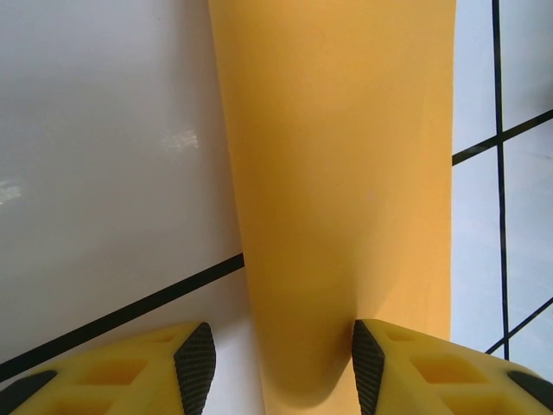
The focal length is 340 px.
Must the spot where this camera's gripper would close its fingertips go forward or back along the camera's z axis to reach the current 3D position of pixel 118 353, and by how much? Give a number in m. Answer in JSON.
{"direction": "back", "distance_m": 0.024}

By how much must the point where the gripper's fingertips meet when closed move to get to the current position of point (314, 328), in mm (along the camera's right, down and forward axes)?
(10, 1, 5)

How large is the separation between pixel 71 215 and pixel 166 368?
0.038 metres

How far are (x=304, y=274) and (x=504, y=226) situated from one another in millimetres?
106

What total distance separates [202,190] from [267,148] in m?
0.019

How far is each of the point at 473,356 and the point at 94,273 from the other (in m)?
0.082

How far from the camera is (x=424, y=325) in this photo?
0.422ft

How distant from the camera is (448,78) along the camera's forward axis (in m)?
0.112

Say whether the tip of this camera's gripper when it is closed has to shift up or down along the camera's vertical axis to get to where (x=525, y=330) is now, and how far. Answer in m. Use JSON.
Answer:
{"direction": "down", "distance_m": 0.028}

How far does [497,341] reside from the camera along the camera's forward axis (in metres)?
0.164

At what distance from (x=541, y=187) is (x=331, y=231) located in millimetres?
122

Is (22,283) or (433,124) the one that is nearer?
(22,283)

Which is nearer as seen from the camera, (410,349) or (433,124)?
(410,349)

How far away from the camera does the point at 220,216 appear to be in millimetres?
88

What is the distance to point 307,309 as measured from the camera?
0.097 m

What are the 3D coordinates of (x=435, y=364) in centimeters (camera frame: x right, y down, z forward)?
(3.3, 3.2, 6.9)

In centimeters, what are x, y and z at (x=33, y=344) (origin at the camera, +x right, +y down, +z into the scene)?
(-5.3, 3.0, 7.4)

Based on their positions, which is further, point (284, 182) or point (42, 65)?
point (284, 182)

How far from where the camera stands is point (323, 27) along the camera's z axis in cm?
8.5

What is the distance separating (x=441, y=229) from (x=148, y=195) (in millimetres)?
102

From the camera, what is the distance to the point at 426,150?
11.1 centimetres

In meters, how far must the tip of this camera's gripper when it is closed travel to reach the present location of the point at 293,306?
0.008

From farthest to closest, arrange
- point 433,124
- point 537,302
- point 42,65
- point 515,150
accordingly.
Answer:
point 537,302 > point 515,150 > point 433,124 > point 42,65

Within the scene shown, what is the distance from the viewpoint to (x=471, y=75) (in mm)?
119

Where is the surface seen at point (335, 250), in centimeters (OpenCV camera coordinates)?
(1.7, 1.2, 9.7)

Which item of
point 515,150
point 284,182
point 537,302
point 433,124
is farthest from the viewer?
point 537,302

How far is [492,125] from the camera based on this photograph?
0.425ft
